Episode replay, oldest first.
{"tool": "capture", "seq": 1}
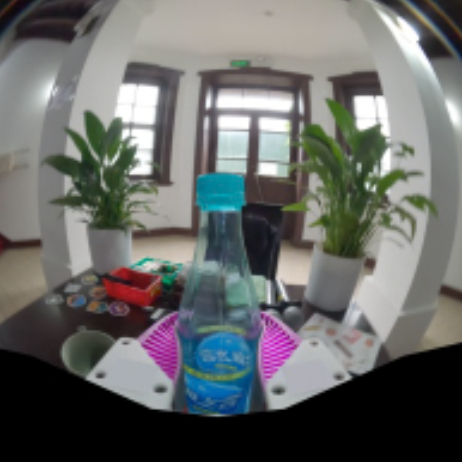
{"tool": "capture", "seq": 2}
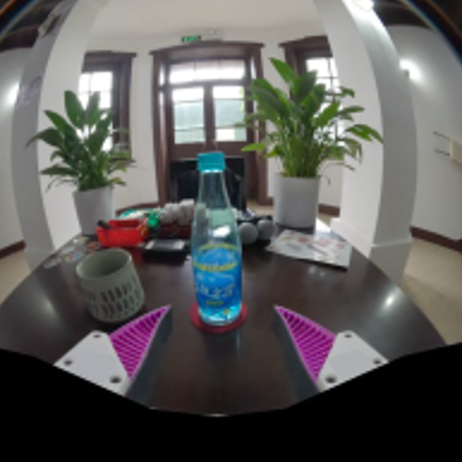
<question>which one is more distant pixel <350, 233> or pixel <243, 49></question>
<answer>pixel <243, 49></answer>
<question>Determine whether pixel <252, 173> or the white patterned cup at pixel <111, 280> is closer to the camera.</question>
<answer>white patterned cup at pixel <111, 280></answer>
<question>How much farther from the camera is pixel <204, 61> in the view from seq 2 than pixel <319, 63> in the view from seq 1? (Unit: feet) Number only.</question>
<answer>1.4</answer>
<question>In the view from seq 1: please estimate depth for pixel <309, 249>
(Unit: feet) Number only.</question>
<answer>10.5</answer>
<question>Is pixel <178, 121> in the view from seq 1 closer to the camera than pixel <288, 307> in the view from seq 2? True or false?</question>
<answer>false</answer>
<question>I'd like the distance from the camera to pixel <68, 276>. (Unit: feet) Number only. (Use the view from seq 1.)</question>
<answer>3.5</answer>
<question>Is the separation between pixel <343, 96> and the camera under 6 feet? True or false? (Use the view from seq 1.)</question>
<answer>false</answer>
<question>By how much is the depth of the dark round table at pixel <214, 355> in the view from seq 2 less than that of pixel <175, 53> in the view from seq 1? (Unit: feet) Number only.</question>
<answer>7.7</answer>
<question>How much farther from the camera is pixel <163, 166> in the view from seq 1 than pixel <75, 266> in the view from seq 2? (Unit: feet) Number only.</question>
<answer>9.4</answer>
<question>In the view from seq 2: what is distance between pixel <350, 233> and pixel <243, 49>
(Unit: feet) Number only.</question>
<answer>11.0</answer>
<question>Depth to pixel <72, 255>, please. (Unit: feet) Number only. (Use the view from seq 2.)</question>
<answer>1.6</answer>
